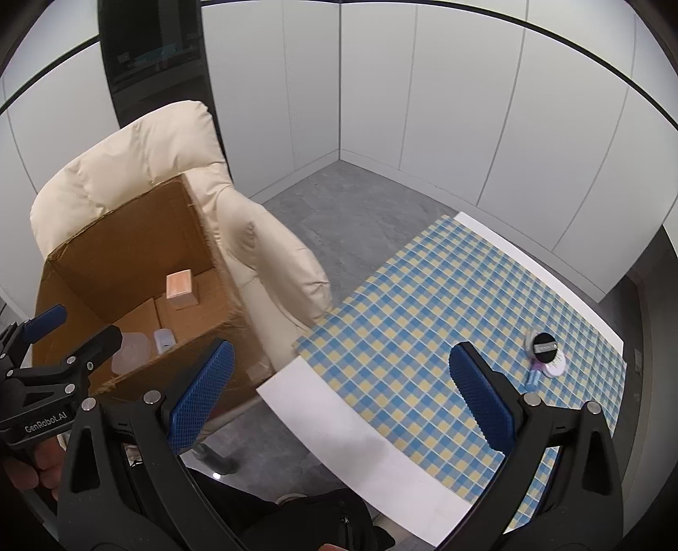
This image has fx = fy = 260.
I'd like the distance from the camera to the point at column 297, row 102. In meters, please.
1.08 m
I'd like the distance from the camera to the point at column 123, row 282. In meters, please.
0.35 m
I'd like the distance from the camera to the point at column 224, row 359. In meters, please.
0.10 m
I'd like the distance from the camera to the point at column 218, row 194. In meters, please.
0.48 m
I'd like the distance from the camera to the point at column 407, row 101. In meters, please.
1.05 m
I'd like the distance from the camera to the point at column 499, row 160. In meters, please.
0.93 m
